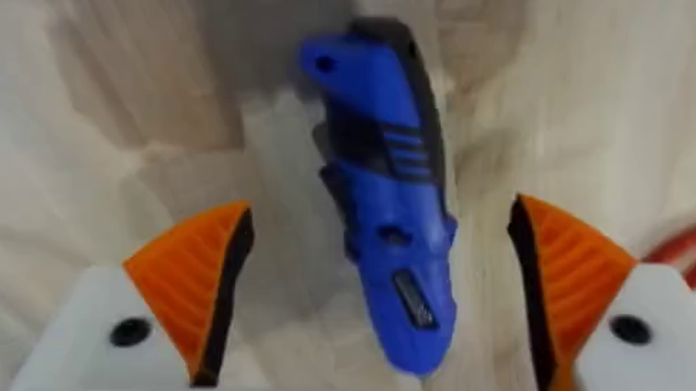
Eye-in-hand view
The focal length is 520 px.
**Question:** Does the gap between the lens and the blue screwdriver located at [382, 193] exceed 0.089 metres?
[a] No [b] Yes
**Answer:** [b] Yes

**Question:** What's the distance to the spot at [284, 217] from the camera position?
[a] 0.072 metres [b] 0.262 metres [c] 0.137 metres [d] 0.038 metres
**Answer:** [b] 0.262 metres

**Question:** What's the distance to the spot at [652, 180] from the camera position?
[a] 0.673 metres [b] 1.446 metres [c] 0.313 metres [d] 3.105 metres
**Answer:** [c] 0.313 metres

**Question:** What is the distance between the camera and the spot at [161, 47]?
[a] 0.558 metres [b] 0.121 metres [c] 0.335 metres [d] 0.201 metres
**Answer:** [d] 0.201 metres

**Question:** Is the spot at [123, 4] or is the spot at [487, 23] the farther one from the camera?
[a] the spot at [123, 4] [b] the spot at [487, 23]
**Answer:** [b] the spot at [487, 23]

**Question:** Camera-to-spot at [17, 278] range?
[a] 0.245 metres [b] 0.392 metres [c] 0.096 metres [d] 0.153 metres
**Answer:** [a] 0.245 metres

**Question:** How far into the scene is the spot at [401, 190], counting from the camera?
[a] 0.112 metres [b] 0.221 metres
**Answer:** [b] 0.221 metres

